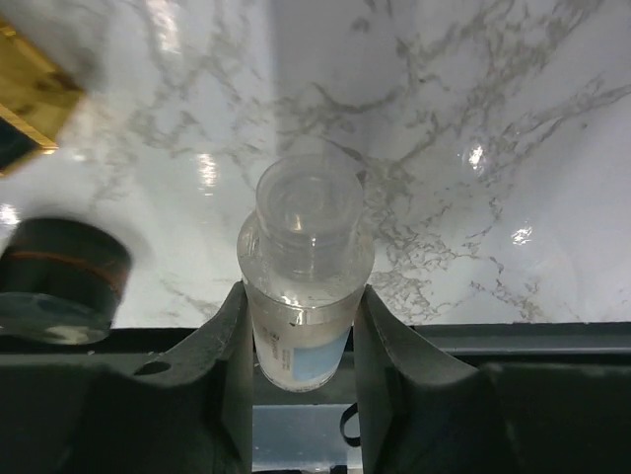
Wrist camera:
What's the camera-distance offset of the spot at pixel x=165, y=302 beyond the spot at pixel x=483, y=64? Report lengths in inches. Number only.
=> 3.9
I'm trying to figure out how much farther back the spot at pixel x=534, y=228 is than the spot at pixel x=219, y=63. Any idea? Report lengths in inches. Number only.
=> 2.2
Report the depth value at the spot at pixel x=560, y=58. Report lengths in inches. Number only.
=> 3.8
How far away does the spot at pixel x=590, y=228 sit from the point where this was shot? Report lengths in inches. Number only.
=> 6.0
how far away is the spot at pixel x=284, y=359 from the camera in this shot
Report lengths in inches. Number only.
=> 5.8
What's the straight distance from the spot at pixel x=590, y=228 over to the spot at pixel x=534, y=228? Report lengths in inches. Number only.
=> 0.9
